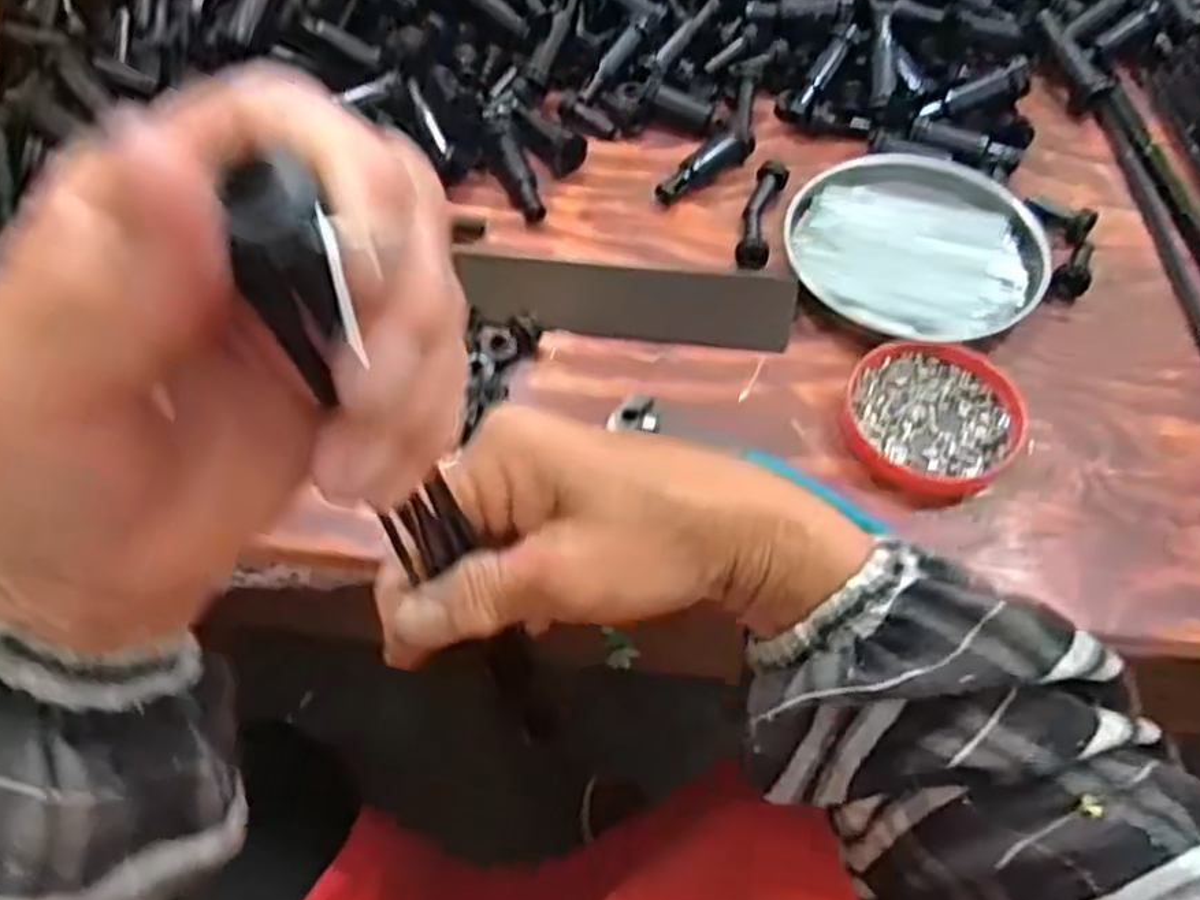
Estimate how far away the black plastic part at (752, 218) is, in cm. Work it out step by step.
Edges: (774, 160), (746, 270)
Physical size ≈ 6.4 cm
Size in pixels = √((774 − 746)² + (270 − 160)²) = 114 px
Focal length ≈ 900 px
Distance from the camera = focal length × physical size ÷ size in pixels = 900 × 6.4 ÷ 114 = 50.5 cm
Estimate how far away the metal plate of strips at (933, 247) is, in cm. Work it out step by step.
Edges: (783, 247), (1051, 249)
Physical size ≈ 14.7 cm
Size in pixels = √((1051 − 783)² + (249 − 247)²) = 268 px
Distance from the camera = focal length × physical size ÷ size in pixels = 900 × 14.7 ÷ 268 = 49.4 cm
